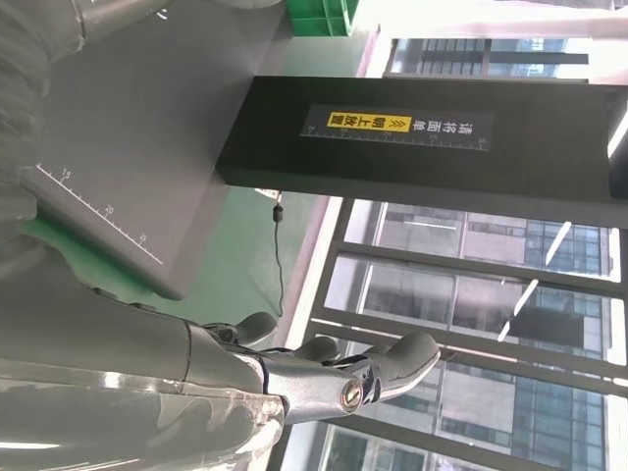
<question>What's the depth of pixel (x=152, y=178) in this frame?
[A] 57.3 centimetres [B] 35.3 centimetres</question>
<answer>B</answer>
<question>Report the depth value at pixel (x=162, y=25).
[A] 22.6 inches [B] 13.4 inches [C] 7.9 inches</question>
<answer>B</answer>
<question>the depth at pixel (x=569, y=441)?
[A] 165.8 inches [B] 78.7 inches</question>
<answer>B</answer>
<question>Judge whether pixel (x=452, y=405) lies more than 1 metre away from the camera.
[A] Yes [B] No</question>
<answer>A</answer>
